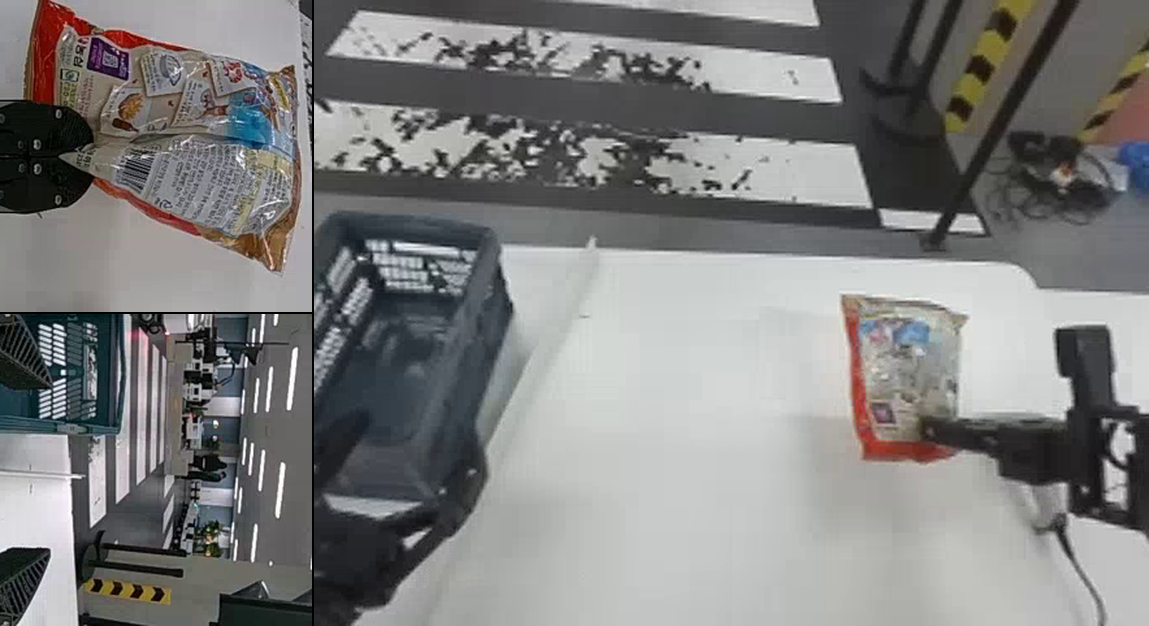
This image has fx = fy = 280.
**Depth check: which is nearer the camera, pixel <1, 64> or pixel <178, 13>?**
pixel <1, 64>

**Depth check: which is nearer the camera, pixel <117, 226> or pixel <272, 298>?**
pixel <117, 226>

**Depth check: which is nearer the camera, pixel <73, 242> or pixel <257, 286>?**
pixel <73, 242>

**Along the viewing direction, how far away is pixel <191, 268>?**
approximately 11.7 in

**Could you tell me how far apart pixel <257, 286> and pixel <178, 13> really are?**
approximately 14.5 in

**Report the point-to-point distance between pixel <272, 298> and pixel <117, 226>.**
approximately 8.5 in

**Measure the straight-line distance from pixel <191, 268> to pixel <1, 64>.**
approximately 10.6 in

